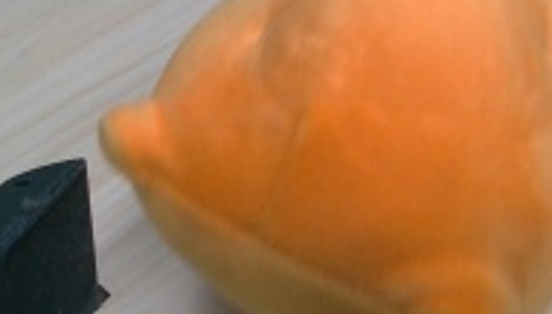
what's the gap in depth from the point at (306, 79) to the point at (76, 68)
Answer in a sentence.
The point at (76, 68) sits 21.1 cm further back.
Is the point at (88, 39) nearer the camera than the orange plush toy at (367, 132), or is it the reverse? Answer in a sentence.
The nearer one is the orange plush toy at (367, 132).
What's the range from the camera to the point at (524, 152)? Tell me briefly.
Looks like 10.0 cm.
